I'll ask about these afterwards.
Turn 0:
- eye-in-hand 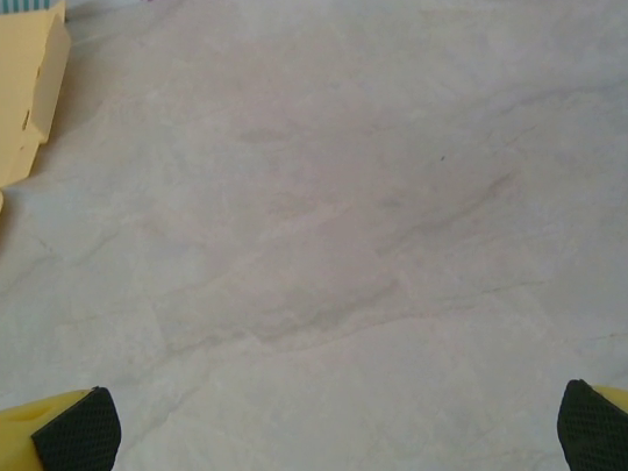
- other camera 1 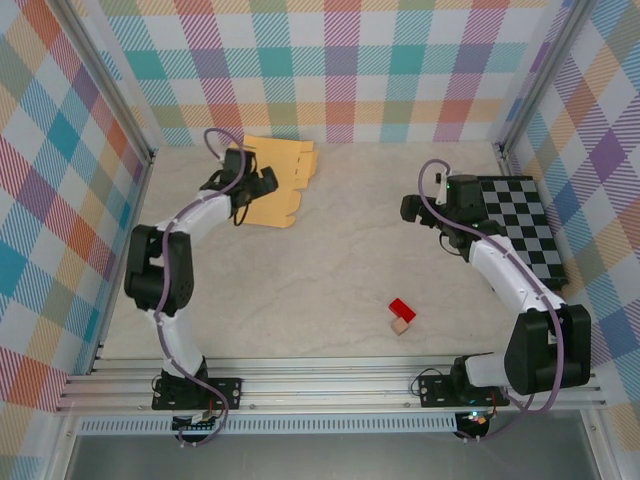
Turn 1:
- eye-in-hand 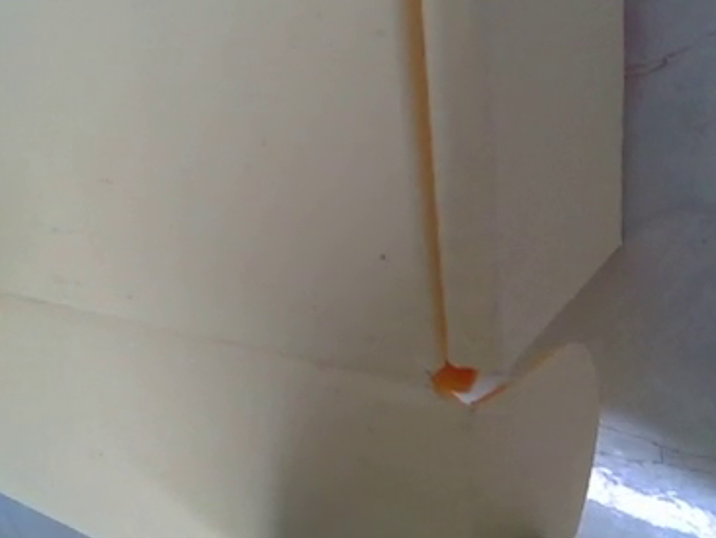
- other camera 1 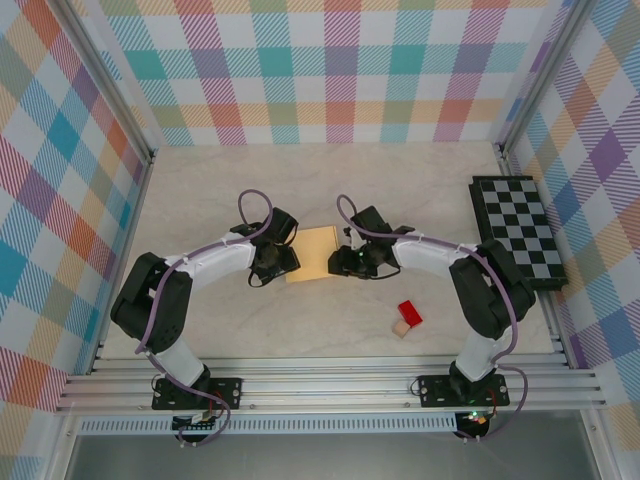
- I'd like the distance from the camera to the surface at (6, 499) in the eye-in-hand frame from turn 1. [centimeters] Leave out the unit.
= 22.0
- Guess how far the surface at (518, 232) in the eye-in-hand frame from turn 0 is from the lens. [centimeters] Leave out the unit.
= 26.4
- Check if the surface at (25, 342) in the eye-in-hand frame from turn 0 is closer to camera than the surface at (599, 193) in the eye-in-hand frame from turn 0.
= No.
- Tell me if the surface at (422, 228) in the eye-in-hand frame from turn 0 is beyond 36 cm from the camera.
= No.
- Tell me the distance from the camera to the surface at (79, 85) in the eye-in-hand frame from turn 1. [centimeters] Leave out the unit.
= 9.5
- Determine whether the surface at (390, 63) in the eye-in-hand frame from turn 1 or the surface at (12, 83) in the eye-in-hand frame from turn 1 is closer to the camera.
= surface at (390, 63) in the eye-in-hand frame from turn 1
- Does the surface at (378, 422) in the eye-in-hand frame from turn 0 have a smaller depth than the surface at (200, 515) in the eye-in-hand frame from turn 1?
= No.
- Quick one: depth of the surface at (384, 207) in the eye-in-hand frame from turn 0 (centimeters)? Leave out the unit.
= 29.5
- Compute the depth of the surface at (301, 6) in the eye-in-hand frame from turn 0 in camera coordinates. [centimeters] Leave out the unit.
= 39.0
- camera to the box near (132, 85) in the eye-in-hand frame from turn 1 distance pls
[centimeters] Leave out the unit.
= 9.0
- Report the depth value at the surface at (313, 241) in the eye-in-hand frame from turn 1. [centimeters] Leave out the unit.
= 8.0
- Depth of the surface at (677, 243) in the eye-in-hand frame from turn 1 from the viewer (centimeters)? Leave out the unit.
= 9.9
